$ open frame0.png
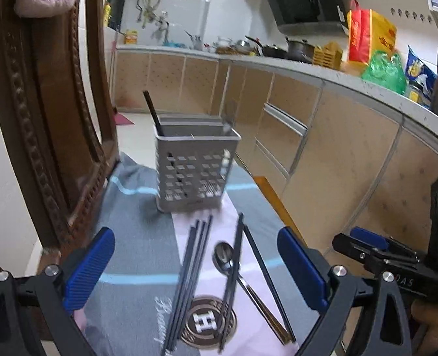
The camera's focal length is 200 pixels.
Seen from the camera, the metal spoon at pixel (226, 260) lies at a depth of 0.296 m.
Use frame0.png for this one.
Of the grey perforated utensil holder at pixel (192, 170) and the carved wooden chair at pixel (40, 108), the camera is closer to the carved wooden chair.
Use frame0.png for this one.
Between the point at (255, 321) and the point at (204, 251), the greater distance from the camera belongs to the point at (204, 251).
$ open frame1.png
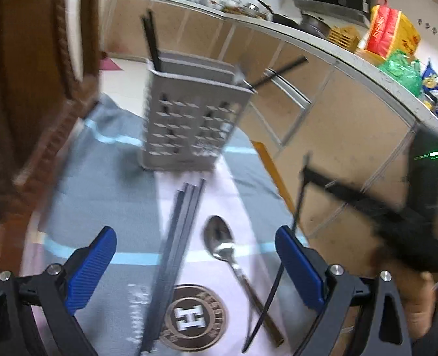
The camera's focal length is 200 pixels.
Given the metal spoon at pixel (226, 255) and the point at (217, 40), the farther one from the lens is the point at (217, 40).
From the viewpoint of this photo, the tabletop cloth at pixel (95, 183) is 0.240 m away.
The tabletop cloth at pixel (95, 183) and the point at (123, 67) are 1.805 m apart.
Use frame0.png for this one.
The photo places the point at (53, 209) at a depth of 0.150 m.
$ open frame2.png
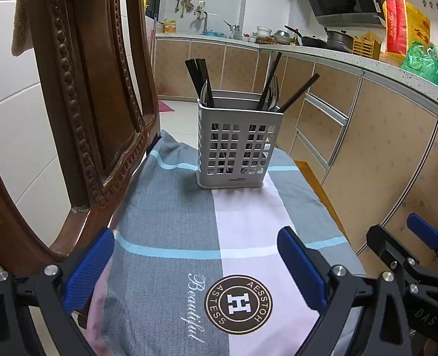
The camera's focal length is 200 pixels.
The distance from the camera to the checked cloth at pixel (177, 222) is 0.301 m.
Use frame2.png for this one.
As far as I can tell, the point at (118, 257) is 0.212 m from the camera.
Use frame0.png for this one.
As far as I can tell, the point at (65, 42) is 0.156 m from the camera.
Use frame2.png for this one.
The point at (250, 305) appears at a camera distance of 0.205 m.
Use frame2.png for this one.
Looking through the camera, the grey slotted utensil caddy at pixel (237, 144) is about 0.333 m away.
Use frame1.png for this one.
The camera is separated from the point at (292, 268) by 0.091 m.
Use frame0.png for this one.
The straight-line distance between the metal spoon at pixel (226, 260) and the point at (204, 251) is 0.043 m.
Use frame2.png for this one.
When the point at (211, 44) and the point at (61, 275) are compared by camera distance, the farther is the point at (211, 44).
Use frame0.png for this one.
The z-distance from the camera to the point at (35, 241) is 0.542 m.
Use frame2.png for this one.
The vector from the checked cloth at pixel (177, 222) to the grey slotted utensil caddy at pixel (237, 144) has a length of 0.160 m.
